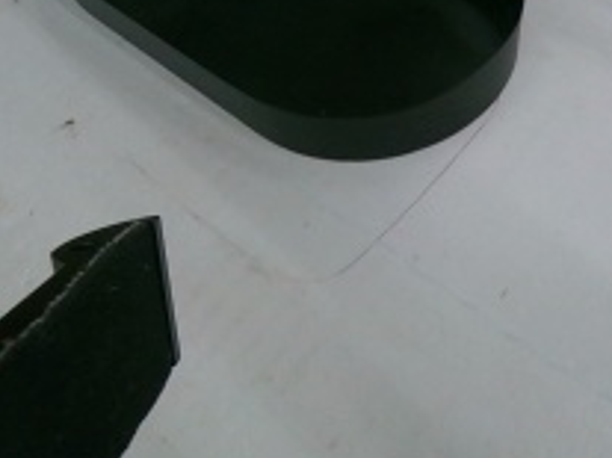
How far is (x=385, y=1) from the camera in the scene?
336mm

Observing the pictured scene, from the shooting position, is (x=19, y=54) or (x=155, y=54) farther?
(x=19, y=54)

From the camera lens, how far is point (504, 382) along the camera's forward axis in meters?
0.223

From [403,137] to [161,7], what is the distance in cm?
17.5

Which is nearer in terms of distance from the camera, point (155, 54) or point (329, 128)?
point (329, 128)

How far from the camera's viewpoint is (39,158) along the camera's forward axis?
12.88 inches

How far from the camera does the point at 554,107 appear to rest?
27.9 cm

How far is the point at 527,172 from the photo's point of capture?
264 millimetres

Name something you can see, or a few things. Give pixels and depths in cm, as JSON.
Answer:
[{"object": "tray wall", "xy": [371, 125], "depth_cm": 26.4}]

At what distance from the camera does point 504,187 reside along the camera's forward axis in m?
0.264

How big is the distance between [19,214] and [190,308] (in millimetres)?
101

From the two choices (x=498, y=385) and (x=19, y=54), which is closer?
(x=498, y=385)

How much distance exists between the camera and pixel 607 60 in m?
0.286

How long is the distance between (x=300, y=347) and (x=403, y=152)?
9.7 cm

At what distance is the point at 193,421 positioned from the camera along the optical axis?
24.2 cm

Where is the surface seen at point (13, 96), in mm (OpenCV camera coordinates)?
(-148, -69, 355)

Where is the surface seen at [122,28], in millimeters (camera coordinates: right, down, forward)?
(-93, -104, 346)

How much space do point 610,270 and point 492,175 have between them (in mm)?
64
